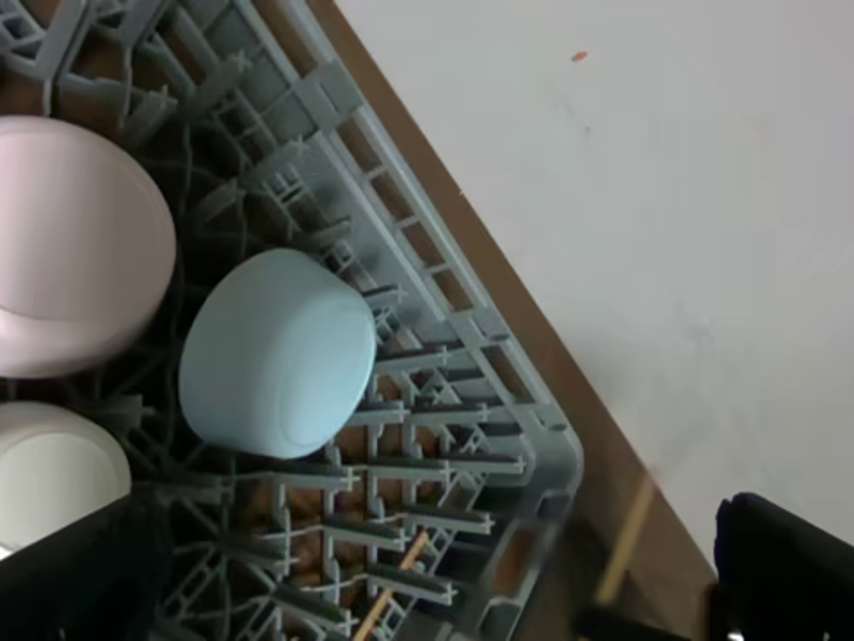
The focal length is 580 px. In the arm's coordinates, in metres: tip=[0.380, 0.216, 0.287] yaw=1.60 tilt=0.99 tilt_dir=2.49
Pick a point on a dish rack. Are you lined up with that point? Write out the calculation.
Dish rack: pixel (289, 187)
Going straight down, the gripper lands at: (51, 483)
Error right in the image ≈ 0.114 m
Error up in the image ≈ 0.203 m
Image right, in the arm's axes = (cos(yaw), sin(yaw)) = (cos(1.60), sin(1.60)) = (-0.029, 1.000)
Image up, in the arm's axes = (-sin(yaw), cos(yaw)) = (-1.000, -0.029)
Move = error right × image right + error up × image up = 0.114 × (-0.029, 1.000) + 0.203 × (-1.000, -0.029) = (-0.206, 0.108) m
Target = tip + move = (0.380, 0.216) + (-0.206, 0.108) = (0.174, 0.324) m
Length of the move = √((-0.206)² + 0.108²) = 0.233 m
Lined up (within 0.02 m)? 0.233 ≥ 0.02, so no
